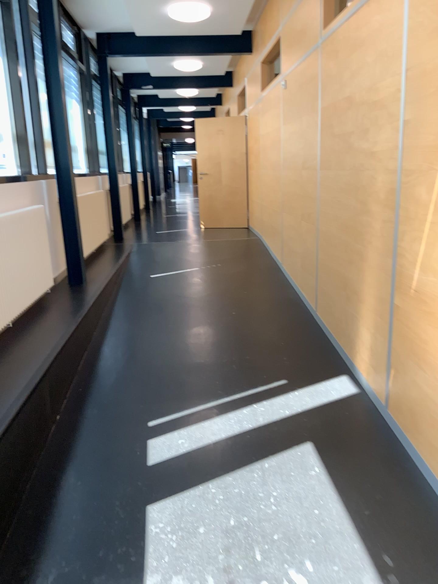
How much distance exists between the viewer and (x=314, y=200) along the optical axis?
14.1 feet

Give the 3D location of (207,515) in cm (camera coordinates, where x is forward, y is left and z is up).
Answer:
(227, 5, -107)

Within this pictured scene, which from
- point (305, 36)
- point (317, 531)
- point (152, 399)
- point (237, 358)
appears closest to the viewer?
point (317, 531)

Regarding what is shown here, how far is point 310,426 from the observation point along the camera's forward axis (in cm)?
292

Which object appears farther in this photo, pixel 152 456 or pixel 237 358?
pixel 237 358

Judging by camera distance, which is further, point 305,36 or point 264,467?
point 305,36

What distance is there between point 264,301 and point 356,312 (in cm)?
170

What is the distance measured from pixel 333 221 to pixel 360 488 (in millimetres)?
2070

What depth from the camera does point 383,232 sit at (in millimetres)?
2807

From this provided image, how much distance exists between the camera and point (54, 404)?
117 inches

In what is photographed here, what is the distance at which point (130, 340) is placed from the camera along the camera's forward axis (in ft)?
13.7

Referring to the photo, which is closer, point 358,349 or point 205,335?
point 358,349

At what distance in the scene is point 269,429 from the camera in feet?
9.55

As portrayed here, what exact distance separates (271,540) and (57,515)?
1.01 metres

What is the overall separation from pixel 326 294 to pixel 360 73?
5.78ft

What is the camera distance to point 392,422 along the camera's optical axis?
111 inches

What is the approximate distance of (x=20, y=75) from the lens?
4.38m

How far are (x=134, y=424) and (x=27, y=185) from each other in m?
2.49

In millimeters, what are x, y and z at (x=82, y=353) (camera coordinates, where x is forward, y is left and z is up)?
(3791, 1061, -531)

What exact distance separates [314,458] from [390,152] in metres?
1.72

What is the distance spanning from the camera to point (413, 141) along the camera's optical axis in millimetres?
2393

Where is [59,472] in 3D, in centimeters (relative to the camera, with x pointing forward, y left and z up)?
(258, 84, -99)

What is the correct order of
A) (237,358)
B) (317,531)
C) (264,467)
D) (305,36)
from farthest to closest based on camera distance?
(305,36)
(237,358)
(264,467)
(317,531)
